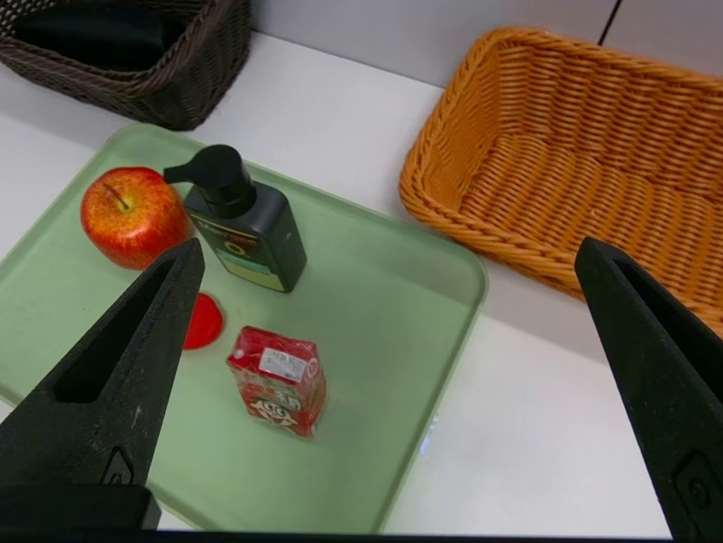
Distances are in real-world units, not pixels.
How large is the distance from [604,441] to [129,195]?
38.3 centimetres

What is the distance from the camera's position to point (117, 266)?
0.41m

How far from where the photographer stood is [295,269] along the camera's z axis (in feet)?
1.24

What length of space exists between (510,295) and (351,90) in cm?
26.0

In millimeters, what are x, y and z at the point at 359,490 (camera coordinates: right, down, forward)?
(-1, 146, 325)

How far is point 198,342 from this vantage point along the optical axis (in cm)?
36.1

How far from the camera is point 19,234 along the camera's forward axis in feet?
1.43

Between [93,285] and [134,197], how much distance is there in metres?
0.10

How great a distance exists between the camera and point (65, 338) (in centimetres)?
38.4

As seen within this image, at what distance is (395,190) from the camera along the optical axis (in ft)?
1.43

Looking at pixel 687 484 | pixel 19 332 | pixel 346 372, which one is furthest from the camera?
pixel 19 332

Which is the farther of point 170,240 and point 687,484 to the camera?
point 170,240

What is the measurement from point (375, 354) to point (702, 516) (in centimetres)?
29.6

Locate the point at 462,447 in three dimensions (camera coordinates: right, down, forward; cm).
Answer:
(6.9, 12.1, 33.6)

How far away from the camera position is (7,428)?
6.6cm

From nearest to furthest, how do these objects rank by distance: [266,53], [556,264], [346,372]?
[556,264], [346,372], [266,53]

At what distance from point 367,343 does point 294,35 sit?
1.145 feet

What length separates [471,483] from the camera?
326mm

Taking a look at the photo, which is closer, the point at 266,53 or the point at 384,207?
the point at 384,207

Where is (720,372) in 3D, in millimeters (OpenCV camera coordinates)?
(59, 17, 82)

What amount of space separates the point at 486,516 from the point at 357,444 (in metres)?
0.10

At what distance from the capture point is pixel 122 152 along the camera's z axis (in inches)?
18.46

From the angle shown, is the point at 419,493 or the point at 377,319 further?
the point at 377,319
